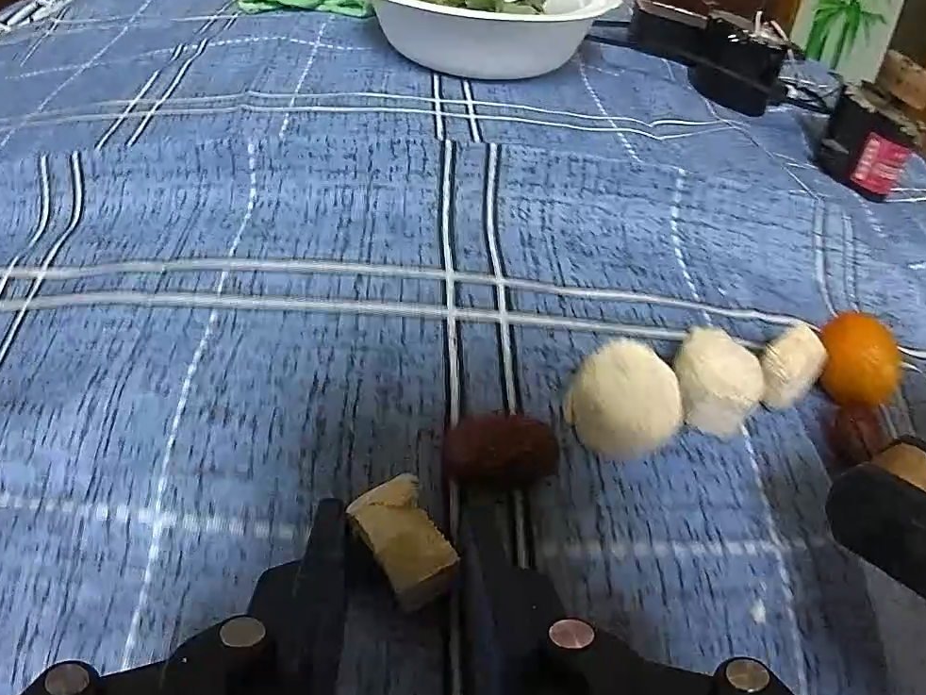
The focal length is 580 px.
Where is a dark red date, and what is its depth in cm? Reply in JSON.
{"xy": [500, 449], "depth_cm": 12.6}
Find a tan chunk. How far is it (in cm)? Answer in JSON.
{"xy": [404, 541], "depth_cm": 10.6}
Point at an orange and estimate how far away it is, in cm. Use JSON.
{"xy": [858, 357], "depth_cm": 13.4}
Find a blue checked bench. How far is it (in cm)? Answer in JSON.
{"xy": [201, 197], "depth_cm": 19.7}
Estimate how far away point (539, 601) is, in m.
0.09
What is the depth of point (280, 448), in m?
0.14
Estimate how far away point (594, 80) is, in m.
0.29
